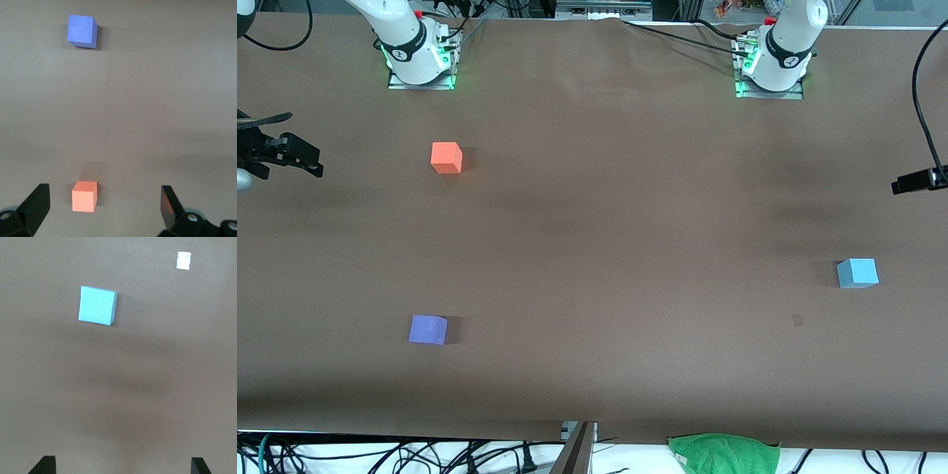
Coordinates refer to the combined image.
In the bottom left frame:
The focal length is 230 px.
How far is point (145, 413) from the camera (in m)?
0.565
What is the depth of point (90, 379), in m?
0.533
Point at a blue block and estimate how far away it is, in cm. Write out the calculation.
Pixel: (97, 305)
Opposite edges: (94, 323), (100, 288)
Size in pixels = sqrt((100 - 94)**2 + (323 - 288)**2) = 36 px
Real size ~ 6.2 cm
Depth = focal length * real size / size in pixels = 230 * 6.2 / 36 = 39.6 cm
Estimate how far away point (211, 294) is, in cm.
46.4
